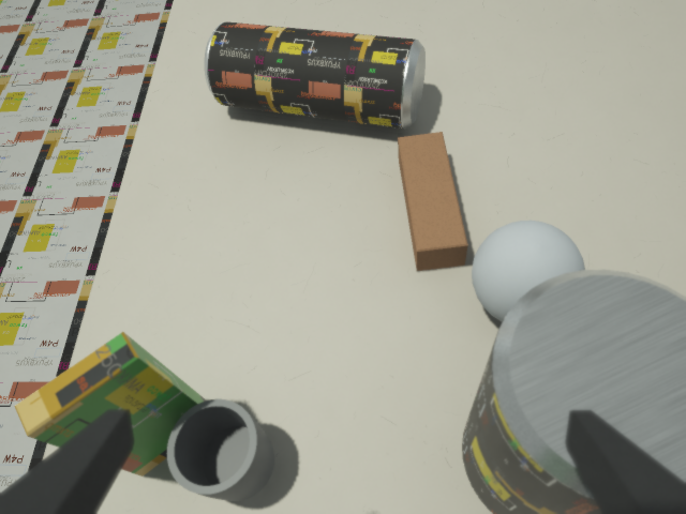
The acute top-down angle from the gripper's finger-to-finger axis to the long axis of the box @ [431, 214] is 85 degrees.
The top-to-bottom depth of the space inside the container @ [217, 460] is 3.3 centimeters.
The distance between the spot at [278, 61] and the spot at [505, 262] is 18.5 centimeters.
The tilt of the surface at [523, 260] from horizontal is 21 degrees.
